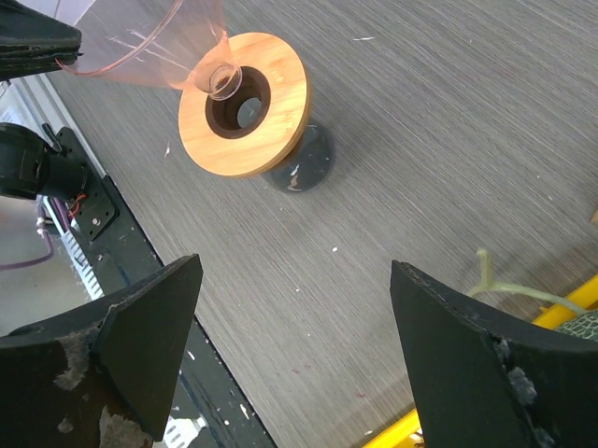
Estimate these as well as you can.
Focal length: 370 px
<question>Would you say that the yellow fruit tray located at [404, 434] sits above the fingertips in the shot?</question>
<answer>no</answer>
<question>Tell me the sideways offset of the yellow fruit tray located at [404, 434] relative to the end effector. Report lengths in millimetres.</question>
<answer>85 mm to the right</answer>
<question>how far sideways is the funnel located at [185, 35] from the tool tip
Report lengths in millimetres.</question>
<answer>62 mm to the left</answer>
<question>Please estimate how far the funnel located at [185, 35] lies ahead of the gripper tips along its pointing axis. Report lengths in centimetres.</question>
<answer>12.8 cm</answer>
